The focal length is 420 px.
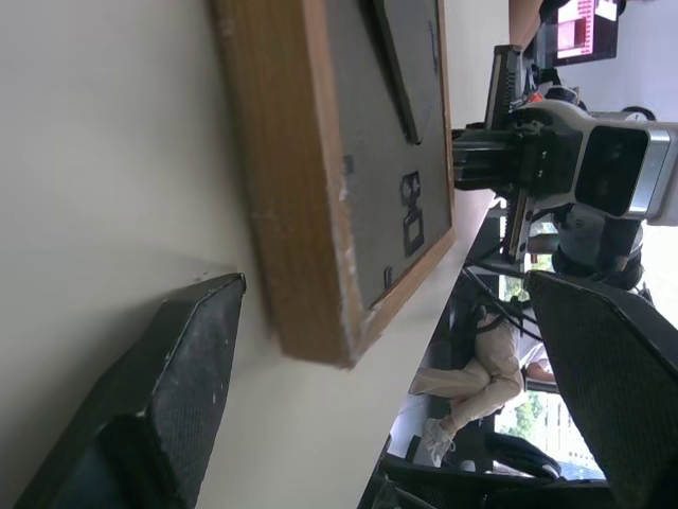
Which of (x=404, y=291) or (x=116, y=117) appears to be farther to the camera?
(x=404, y=291)

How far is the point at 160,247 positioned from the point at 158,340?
28mm

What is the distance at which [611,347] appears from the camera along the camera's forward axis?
71 millimetres

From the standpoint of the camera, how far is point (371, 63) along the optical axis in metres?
0.116

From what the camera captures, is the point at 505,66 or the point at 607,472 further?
the point at 505,66

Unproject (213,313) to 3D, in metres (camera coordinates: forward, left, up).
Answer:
(0.076, 0.023, -0.010)

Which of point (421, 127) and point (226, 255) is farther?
point (421, 127)

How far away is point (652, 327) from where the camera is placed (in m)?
0.067

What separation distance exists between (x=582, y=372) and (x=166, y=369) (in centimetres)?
7.4

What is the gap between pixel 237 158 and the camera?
10.0 cm

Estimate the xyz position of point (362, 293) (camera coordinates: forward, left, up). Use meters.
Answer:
(0.106, -0.006, -0.009)

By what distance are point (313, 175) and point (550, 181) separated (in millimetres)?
193

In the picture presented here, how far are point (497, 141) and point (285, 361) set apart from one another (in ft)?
0.594

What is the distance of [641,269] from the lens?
13.82 inches

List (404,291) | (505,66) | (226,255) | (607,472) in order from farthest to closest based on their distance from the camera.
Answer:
1. (505,66)
2. (404,291)
3. (226,255)
4. (607,472)

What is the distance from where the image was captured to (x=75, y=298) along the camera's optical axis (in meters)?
0.075

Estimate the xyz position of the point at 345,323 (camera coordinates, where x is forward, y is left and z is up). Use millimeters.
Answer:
(103, -2, -17)

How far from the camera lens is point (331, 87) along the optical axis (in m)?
0.089

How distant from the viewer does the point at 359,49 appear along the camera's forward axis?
0.109 m

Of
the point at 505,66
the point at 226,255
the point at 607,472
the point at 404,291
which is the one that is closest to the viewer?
the point at 607,472

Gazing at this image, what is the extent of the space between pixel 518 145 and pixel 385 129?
0.467 ft

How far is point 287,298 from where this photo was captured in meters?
0.108

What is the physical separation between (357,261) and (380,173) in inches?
1.23
